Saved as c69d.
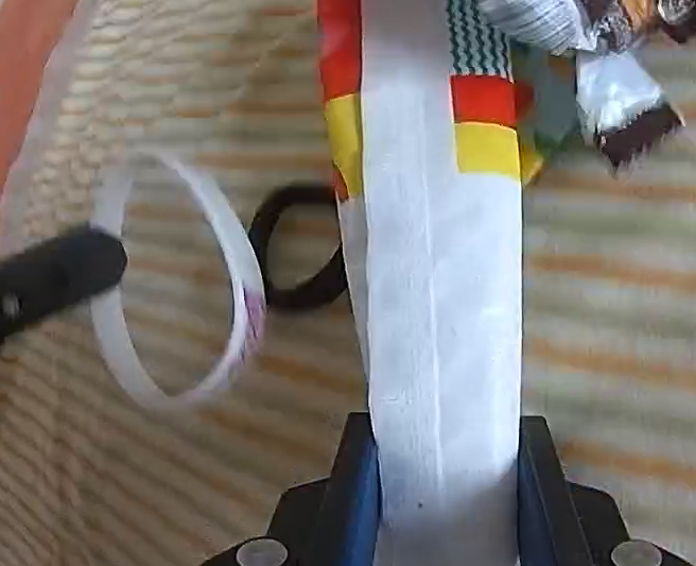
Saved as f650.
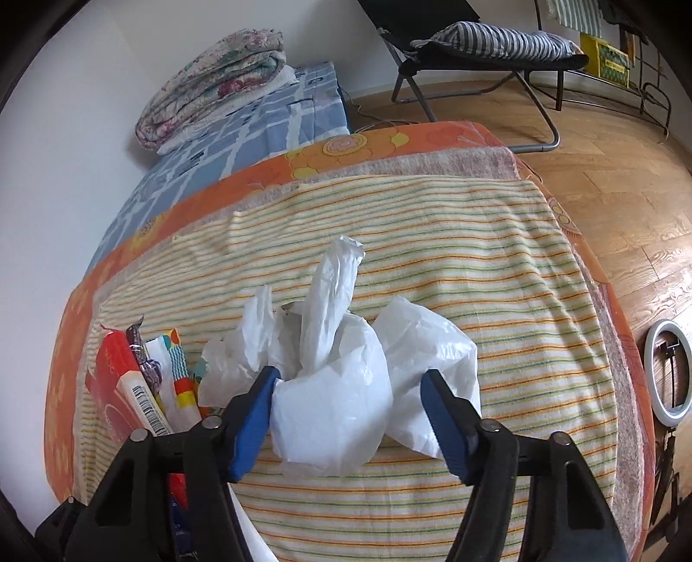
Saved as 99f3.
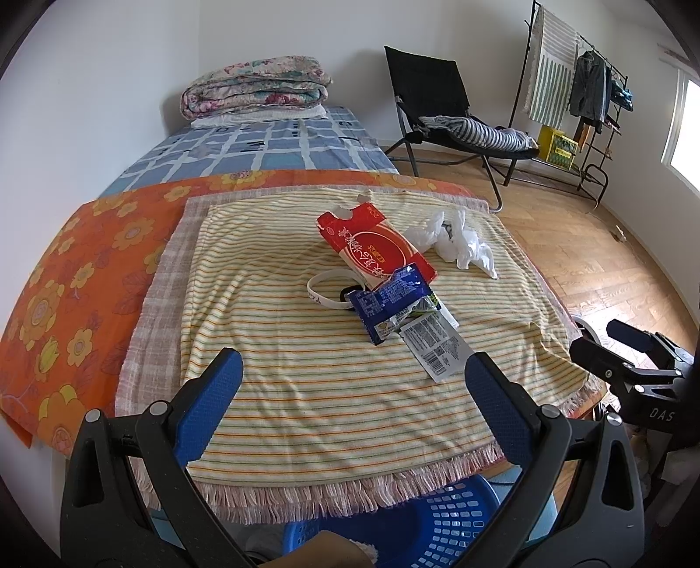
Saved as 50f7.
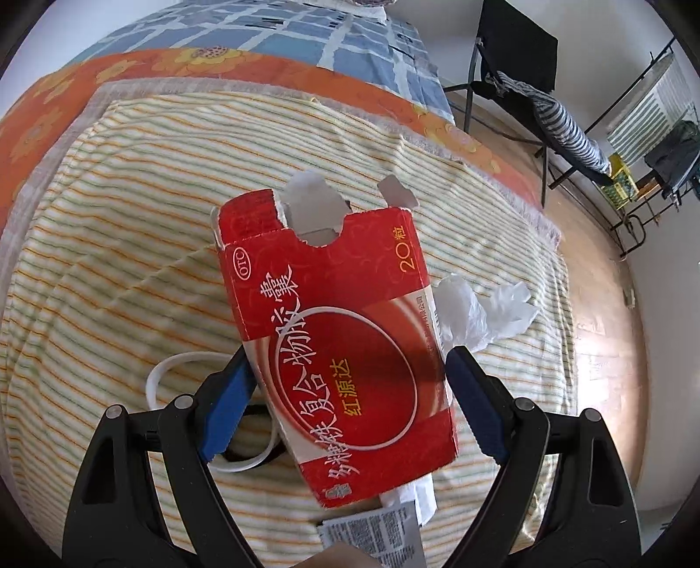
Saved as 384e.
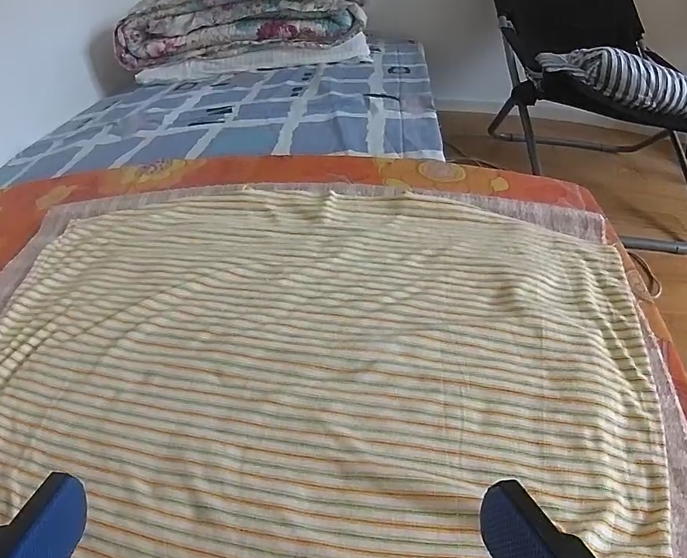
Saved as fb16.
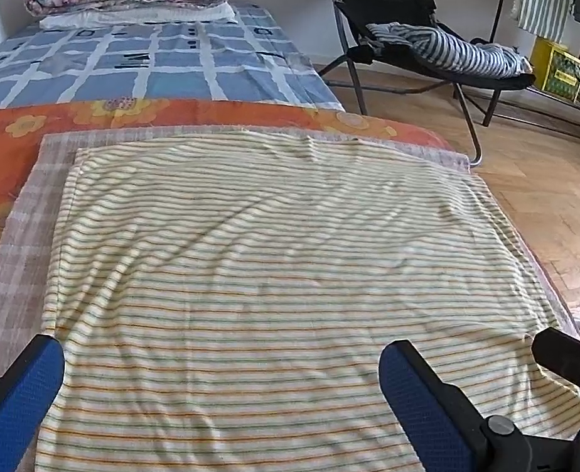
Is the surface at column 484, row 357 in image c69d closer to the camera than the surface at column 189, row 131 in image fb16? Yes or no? yes
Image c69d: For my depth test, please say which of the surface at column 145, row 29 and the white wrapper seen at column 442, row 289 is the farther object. the surface at column 145, row 29
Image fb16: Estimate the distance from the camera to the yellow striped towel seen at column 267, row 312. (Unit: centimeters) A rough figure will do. 32 centimetres
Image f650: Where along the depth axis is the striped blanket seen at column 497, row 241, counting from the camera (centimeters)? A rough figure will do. 17 centimetres
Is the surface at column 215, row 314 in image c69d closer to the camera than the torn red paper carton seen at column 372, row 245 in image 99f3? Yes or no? yes
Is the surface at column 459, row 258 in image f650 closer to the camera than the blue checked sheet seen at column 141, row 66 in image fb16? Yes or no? yes
